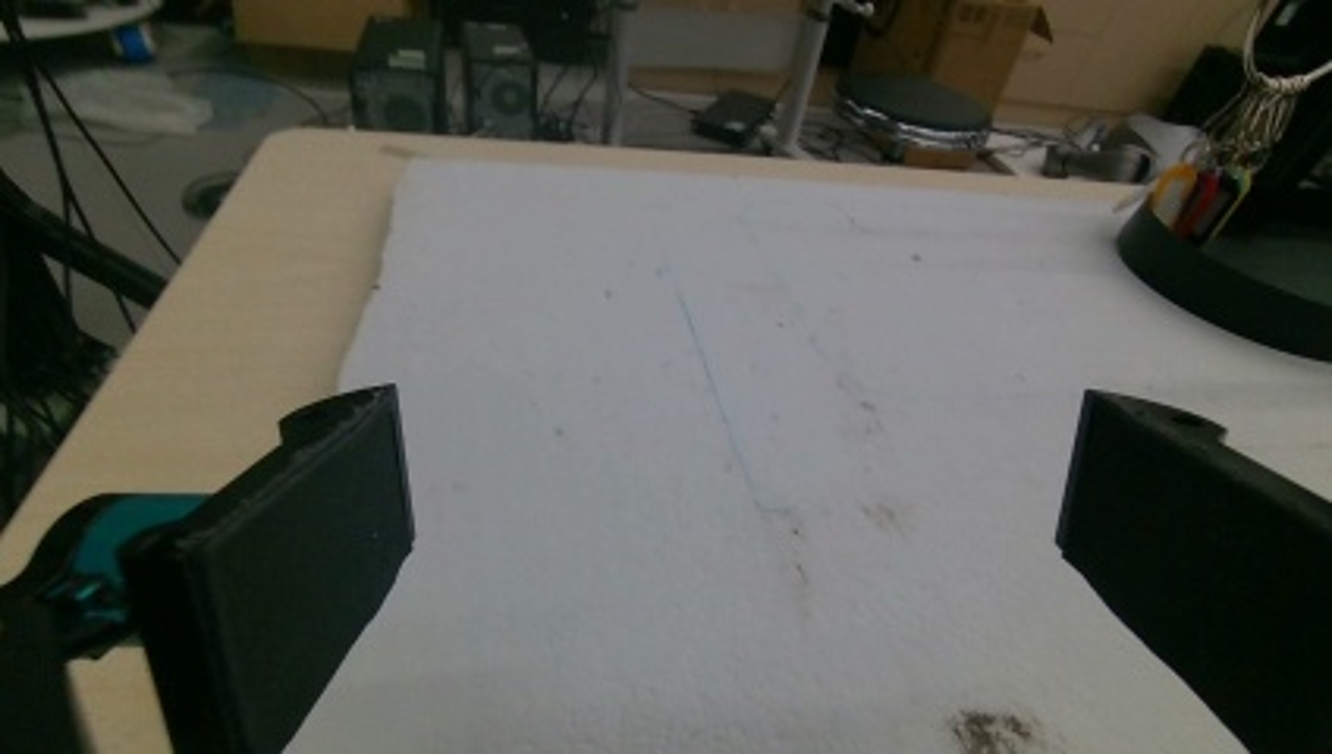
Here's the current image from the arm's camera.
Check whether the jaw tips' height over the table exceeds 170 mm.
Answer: No.
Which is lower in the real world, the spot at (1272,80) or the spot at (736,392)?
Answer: The spot at (736,392).
